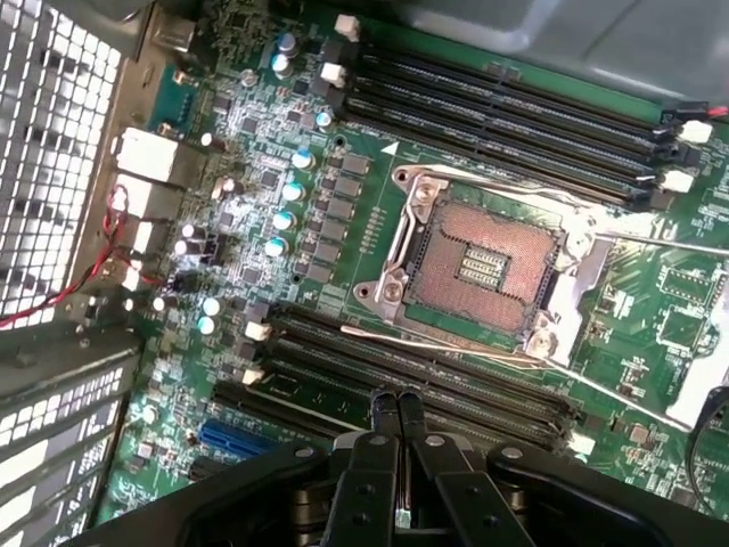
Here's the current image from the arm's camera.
Operator: Estimate the distance between the camera and the spot at x=547, y=135.
A: 0.341 meters
B: 0.196 meters
C: 0.595 meters
Robot: B
Operator: camera to the bare processor socket at pixel x=484, y=263 distance pls
A: 0.471 meters
B: 0.309 meters
C: 0.202 meters
Robot: C
Operator: Which of the two, the spot at x=704, y=398 or the spot at x=82, y=311, is further from the camera?
A: the spot at x=704, y=398
B: the spot at x=82, y=311
Robot: B
Operator: Now find how far the bare processor socket at pixel x=484, y=263 is from the spot at x=354, y=259.
A: 0.059 meters
B: 0.041 meters
Robot: A
Operator: Which is nearest the camera out of the spot at x=613, y=81 and the spot at x=566, y=517?
A: the spot at x=566, y=517
B: the spot at x=613, y=81
Robot: A
Operator: Estimate depth: the spot at x=354, y=259.
A: 0.208 meters
B: 0.832 meters
C: 1.662 meters
D: 0.416 meters
Robot: A
